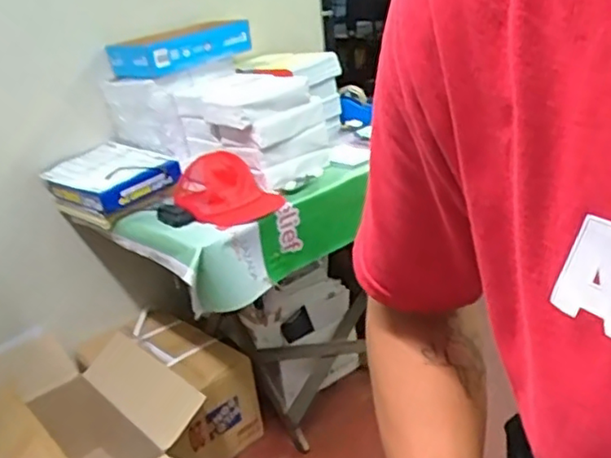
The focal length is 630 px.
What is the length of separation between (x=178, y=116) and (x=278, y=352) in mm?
686

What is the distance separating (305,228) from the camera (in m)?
1.453

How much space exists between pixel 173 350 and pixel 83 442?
1.144 ft

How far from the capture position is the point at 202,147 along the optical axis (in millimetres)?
1676

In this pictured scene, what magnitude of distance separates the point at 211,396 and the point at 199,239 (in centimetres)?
48.2

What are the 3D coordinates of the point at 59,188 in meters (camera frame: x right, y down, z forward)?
(-0.630, -0.103, 1.618)

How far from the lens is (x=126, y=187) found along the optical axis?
1499 mm

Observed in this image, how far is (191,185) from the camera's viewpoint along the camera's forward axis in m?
1.468

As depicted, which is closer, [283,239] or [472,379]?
[472,379]

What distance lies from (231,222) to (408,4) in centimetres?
114.2

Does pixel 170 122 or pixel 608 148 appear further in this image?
pixel 170 122

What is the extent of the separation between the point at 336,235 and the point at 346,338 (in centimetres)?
44.3

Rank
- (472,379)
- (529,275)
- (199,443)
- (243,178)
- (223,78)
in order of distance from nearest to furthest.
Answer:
(529,275) → (472,379) → (243,178) → (199,443) → (223,78)

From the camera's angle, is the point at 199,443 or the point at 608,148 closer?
the point at 608,148

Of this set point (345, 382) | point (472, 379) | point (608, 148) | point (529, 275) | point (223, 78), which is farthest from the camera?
point (345, 382)

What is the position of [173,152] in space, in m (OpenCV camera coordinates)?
(-0.345, -0.200, 1.659)

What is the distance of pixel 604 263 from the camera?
0.685ft

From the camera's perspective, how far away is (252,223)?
134.6 centimetres

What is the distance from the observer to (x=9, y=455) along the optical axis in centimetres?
134.5

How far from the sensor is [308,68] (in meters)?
1.796

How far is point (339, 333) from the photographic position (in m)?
1.859

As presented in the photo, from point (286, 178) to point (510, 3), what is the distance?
49.82 inches

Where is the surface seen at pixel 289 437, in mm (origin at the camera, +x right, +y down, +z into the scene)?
(-43, 565, 1720)
